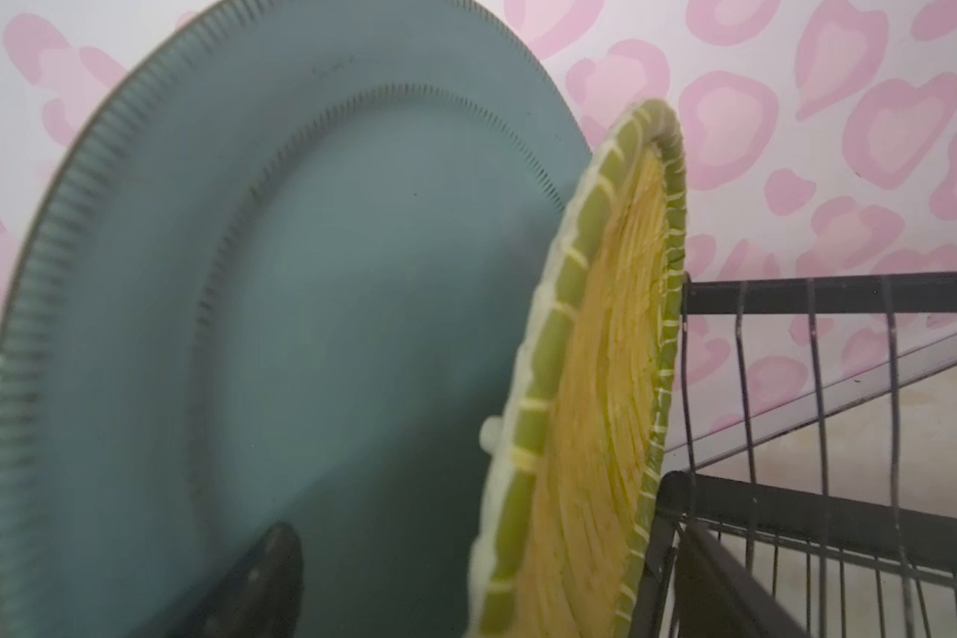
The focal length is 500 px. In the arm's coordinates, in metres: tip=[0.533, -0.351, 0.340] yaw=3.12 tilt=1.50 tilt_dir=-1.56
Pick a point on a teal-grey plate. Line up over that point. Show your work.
Teal-grey plate: pixel (260, 327)
Where the gripper would land: (530, 626)
Error right in the image ~ -0.032 m
Error up in the image ~ 0.033 m
Image right, in the arm's axes = (cos(yaw), sin(yaw)) = (cos(3.12), sin(3.12)) = (-1.000, 0.022)
Image up, in the arm's axes = (-sin(yaw), cos(yaw)) = (-0.022, -1.000)
Move = error right * image right + error up * image up = -0.032 * (-1.000, 0.022) + 0.033 * (-0.022, -1.000) = (0.031, -0.034) m
Target = tip + move = (0.533, -0.351) + (0.031, -0.034) = (0.564, -0.385) m
Length of the move = sqrt(0.031**2 + (-0.034)**2) = 0.046 m
Lined up before moving (within 0.02 m)? 0.046 >= 0.02, so no
